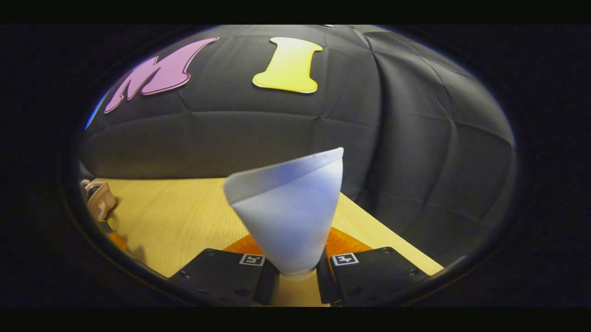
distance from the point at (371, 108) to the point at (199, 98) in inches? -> 21.4
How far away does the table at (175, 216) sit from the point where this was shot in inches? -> 7.9
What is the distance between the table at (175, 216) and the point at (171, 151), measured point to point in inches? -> 8.2
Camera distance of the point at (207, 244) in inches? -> 6.4
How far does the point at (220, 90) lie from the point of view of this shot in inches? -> 10.4
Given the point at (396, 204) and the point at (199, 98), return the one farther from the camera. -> point at (396, 204)
